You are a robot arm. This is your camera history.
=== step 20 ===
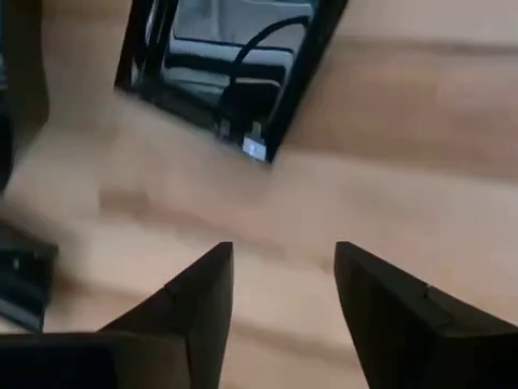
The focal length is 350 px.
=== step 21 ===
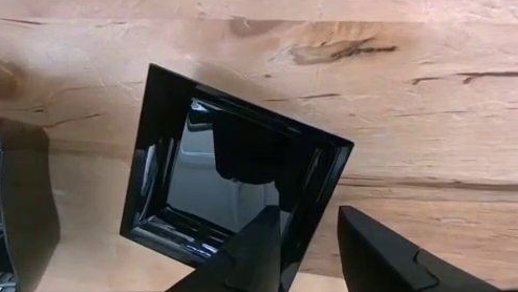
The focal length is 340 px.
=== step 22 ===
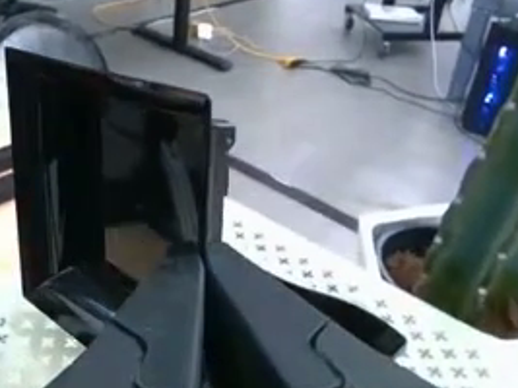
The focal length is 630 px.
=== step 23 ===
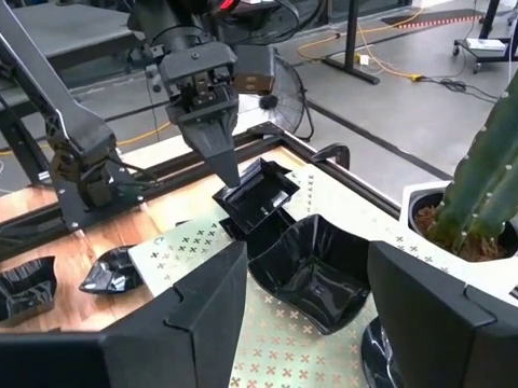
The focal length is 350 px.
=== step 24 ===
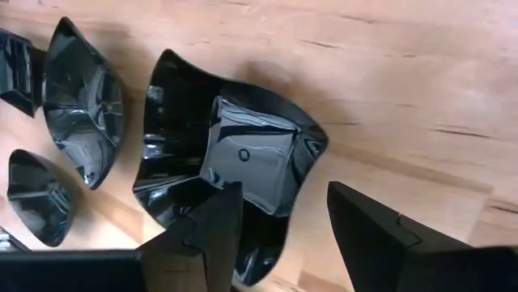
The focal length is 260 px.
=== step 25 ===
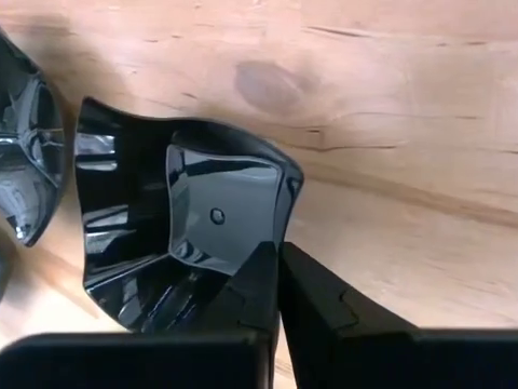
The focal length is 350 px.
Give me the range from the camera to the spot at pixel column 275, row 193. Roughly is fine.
~11cm
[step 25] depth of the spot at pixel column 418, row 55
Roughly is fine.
~10cm
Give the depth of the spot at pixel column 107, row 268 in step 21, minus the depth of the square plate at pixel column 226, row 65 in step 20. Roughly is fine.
4cm
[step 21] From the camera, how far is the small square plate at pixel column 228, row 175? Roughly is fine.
~11cm
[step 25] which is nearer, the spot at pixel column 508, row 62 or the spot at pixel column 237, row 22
the spot at pixel column 508, row 62
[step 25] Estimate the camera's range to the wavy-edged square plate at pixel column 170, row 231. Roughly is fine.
~13cm
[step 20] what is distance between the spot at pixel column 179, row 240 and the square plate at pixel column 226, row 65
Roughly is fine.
~8cm
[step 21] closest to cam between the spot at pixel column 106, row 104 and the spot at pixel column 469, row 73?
the spot at pixel column 469, row 73
